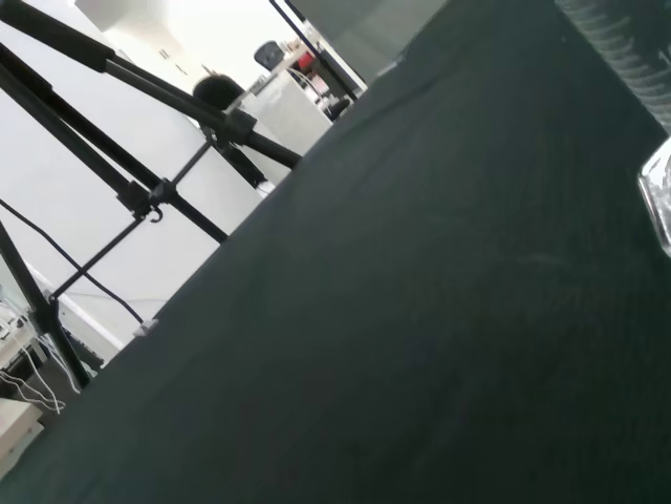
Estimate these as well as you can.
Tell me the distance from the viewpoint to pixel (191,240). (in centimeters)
254.5 cm

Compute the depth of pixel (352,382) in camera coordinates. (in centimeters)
23.2 cm

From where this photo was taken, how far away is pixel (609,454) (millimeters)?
132 mm

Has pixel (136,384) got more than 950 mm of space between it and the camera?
no

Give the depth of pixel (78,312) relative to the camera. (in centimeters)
238.1 cm

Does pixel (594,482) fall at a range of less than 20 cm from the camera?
yes

